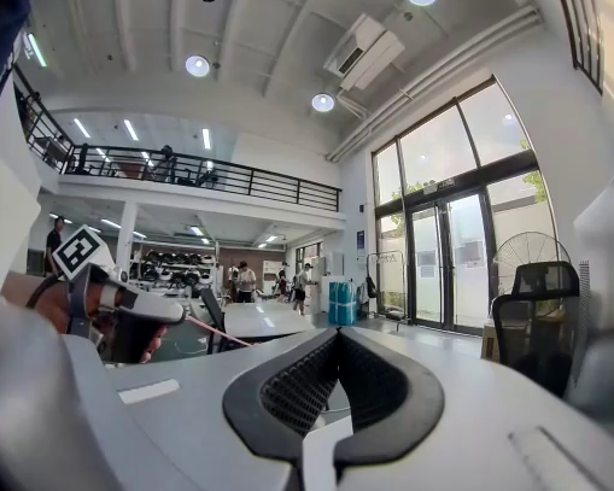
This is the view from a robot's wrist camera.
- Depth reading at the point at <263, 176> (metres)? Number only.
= 4.65
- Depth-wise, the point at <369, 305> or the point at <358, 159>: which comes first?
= point at <369, 305>
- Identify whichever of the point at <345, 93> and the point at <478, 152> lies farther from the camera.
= point at <345, 93>
